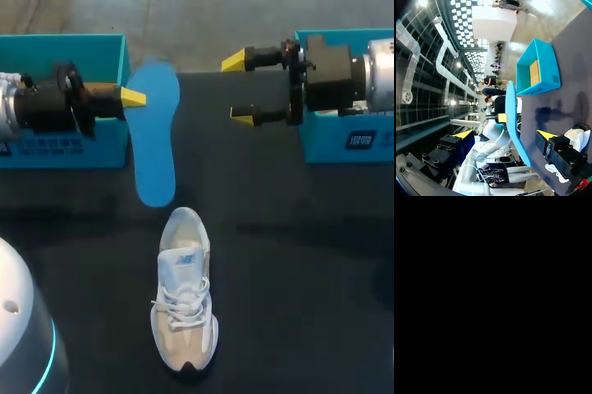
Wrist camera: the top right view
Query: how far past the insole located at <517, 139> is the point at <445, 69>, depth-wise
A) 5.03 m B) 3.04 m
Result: A
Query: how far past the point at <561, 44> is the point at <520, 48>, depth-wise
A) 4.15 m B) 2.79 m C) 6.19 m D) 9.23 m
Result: B
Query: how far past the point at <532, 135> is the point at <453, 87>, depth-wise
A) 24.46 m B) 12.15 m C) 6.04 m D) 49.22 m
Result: C
